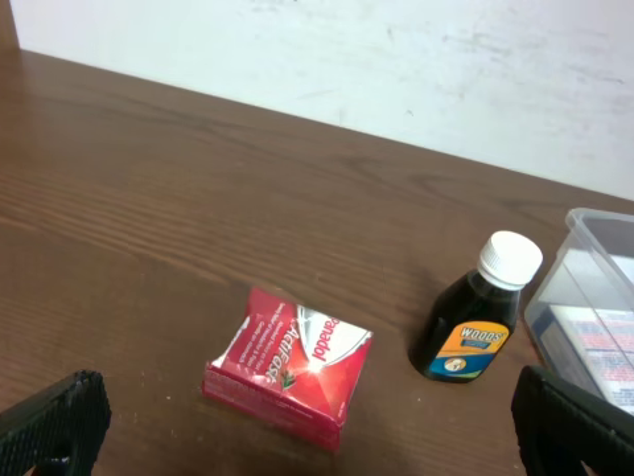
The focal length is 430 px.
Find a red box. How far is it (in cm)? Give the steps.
Position in the image: (284, 374)
Edge pixels: (230, 345), (351, 391)
Size in the image = sqrt((351 - 230)^2 + (391 - 345)^2) = 129 px
True size ≈ 7.4 cm
Depth = focal length * true size / size in the image = 430 * 7.4 / 129 = 24.7 cm
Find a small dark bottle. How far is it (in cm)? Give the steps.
Position in the image: (472, 321)
Edge pixels: (449, 288), (512, 332)
Size in the image = sqrt((512 - 449)^2 + (332 - 288)^2) = 77 px
True size ≈ 4.6 cm
Depth = focal length * true size / size in the image = 430 * 4.6 / 77 = 25.7 cm
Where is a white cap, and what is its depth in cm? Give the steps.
Position in the image: (510, 257)
Edge pixels: (483, 247), (534, 273)
Size in the image = sqrt((534 - 483)^2 + (273 - 247)^2) = 57 px
True size ≈ 3.0 cm
Depth = focal length * true size / size in the image = 430 * 3.0 / 57 = 22.6 cm
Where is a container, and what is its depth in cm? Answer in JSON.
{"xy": [621, 316], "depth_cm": 29.1}
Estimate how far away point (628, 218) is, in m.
0.32
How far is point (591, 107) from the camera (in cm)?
52.7
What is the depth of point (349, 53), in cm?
55.2
